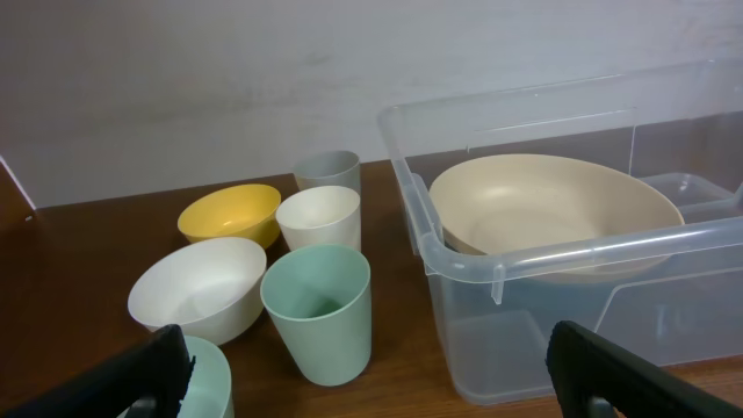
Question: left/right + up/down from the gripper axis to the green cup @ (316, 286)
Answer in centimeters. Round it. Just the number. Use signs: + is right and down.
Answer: (-4, 11)

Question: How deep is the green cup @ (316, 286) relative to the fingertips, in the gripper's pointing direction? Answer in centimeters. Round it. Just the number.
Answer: 17

